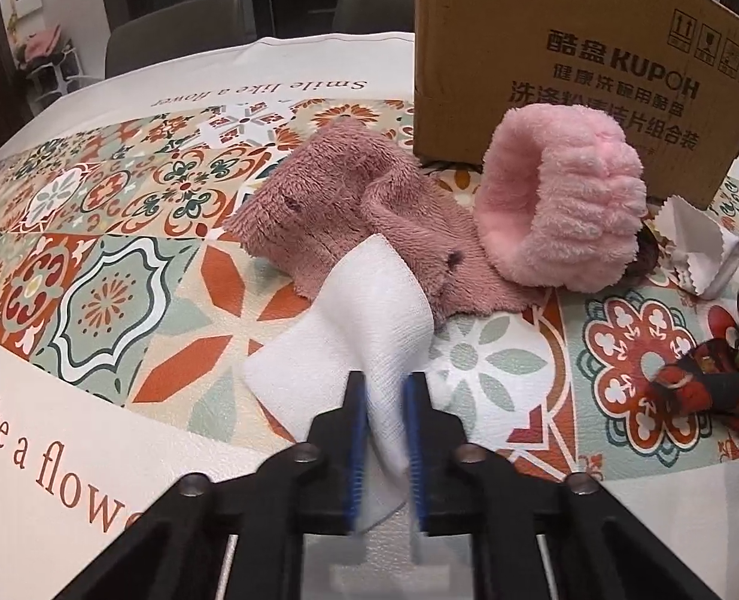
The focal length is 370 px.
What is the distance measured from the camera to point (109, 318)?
0.519 ft

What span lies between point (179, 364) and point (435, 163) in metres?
0.186

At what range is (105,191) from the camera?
235 mm

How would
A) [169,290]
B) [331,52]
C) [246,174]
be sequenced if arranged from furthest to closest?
[331,52]
[246,174]
[169,290]

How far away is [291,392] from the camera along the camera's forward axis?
5.05 inches

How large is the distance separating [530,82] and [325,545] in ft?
0.747

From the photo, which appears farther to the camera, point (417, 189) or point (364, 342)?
point (417, 189)

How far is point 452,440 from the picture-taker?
0.287 feet

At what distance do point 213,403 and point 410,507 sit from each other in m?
0.083

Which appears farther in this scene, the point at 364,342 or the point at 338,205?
the point at 338,205

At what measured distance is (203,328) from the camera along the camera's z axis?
6.00 inches

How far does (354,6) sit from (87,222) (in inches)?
22.24

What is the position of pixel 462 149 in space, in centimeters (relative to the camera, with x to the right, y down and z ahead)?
(5.5, -9.0, 20.1)

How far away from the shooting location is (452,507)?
6.7 centimetres

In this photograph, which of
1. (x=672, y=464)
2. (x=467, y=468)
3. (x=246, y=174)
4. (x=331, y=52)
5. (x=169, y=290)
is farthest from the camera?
(x=331, y=52)

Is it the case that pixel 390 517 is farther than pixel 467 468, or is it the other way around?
pixel 390 517

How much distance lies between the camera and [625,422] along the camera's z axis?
0.378ft

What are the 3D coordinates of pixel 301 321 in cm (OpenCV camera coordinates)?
(-2.7, 0.8, 14.5)

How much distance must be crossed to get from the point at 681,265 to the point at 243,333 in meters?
0.240

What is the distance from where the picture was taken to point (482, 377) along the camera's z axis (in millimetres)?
134

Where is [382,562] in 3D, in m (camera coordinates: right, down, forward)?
(0.003, 0.084, 0.096)

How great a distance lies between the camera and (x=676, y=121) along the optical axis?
144 mm

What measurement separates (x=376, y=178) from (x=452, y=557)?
14.9 centimetres
